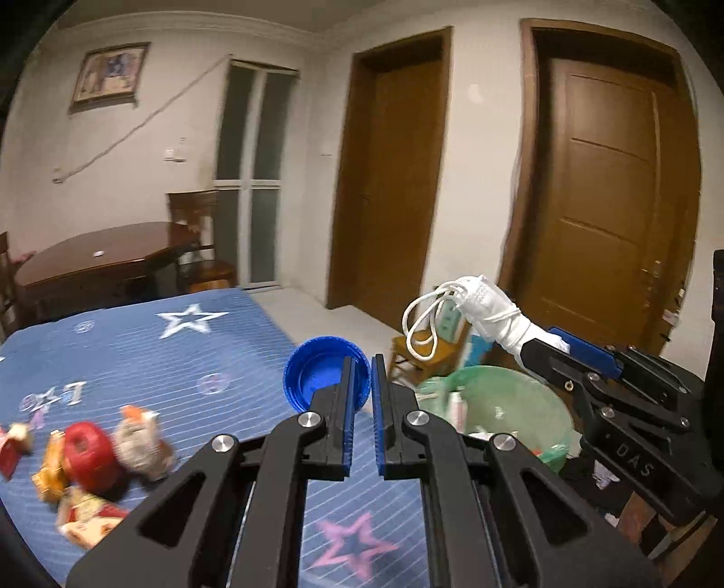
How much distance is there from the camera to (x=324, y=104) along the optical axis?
6.341 feet

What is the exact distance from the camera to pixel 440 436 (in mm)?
68

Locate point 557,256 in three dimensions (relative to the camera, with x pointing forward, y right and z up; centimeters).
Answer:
(117.4, 98.5, 22.2)

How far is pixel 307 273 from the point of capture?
251.0cm

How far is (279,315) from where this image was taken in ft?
6.977

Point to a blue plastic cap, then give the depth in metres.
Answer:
(317,378), 0.117 metres

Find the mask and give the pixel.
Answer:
(493, 312)

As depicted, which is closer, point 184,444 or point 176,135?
point 184,444

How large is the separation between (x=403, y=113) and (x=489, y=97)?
76.1 centimetres

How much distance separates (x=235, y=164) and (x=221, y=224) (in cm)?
51.7

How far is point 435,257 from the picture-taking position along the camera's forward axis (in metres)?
1.493

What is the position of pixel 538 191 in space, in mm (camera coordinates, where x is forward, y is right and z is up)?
(1159, 896, 562)

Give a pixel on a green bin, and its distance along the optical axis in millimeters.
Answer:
(543, 407), 405 millimeters

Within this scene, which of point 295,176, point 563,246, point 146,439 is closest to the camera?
point 146,439

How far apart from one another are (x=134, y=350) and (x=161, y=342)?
0.185 ft

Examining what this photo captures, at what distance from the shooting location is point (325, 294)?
7.647ft

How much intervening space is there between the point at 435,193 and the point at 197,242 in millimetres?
1736

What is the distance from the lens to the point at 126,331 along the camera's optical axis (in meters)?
0.389

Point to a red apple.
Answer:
[86,448]

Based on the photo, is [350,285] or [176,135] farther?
[350,285]

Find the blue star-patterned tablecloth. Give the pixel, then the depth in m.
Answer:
[190, 362], 0.362 m

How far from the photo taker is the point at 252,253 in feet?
7.773
